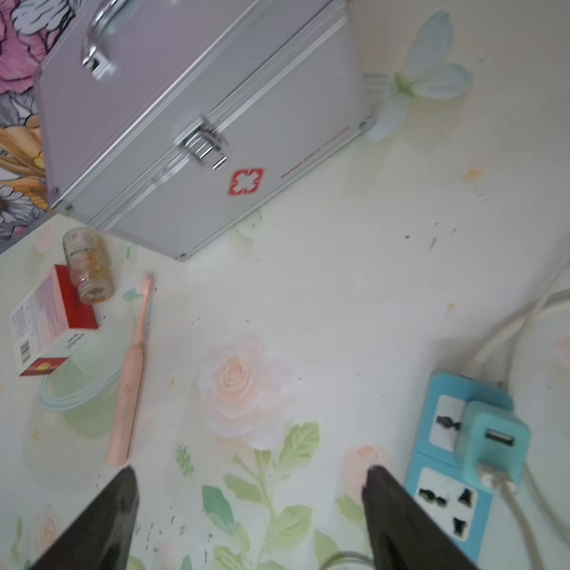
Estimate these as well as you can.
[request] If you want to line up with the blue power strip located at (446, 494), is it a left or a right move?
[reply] right
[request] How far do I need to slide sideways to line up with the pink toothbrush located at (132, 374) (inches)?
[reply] left: 6.0 inches
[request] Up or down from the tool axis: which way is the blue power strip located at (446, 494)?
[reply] down
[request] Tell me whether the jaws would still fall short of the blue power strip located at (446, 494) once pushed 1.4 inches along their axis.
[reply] yes
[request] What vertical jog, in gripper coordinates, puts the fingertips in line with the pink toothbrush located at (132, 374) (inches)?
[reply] down: 6.7 inches
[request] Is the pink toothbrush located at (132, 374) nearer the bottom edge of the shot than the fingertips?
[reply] no
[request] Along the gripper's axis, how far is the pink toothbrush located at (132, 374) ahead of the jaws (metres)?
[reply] around 0.253 metres
